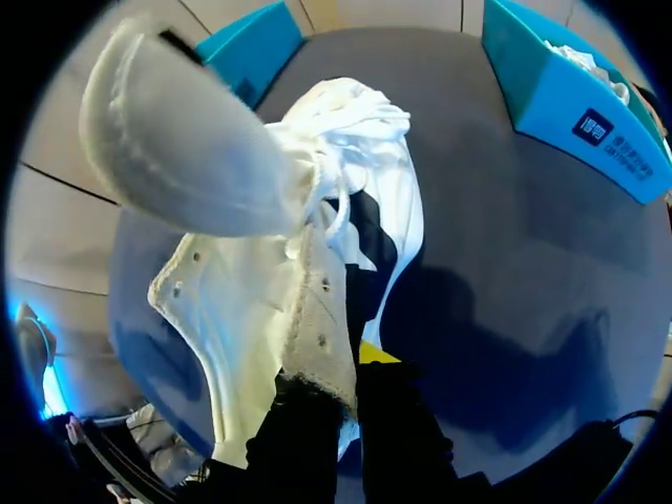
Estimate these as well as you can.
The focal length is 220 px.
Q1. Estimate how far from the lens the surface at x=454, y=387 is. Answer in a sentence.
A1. From the lens, the surface at x=454, y=387 is about 17.3 centimeters away.

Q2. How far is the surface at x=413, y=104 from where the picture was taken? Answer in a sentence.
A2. From where the picture was taken, the surface at x=413, y=104 is about 22.9 centimeters away.

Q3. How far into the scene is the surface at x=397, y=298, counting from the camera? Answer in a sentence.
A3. The z-distance from the camera to the surface at x=397, y=298 is 20.1 centimeters.

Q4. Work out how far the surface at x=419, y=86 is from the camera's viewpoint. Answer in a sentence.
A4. Looking through the camera, the surface at x=419, y=86 is about 23.2 centimeters away.

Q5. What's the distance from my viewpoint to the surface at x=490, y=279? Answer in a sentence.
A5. The surface at x=490, y=279 sits 18.1 centimeters from the camera.

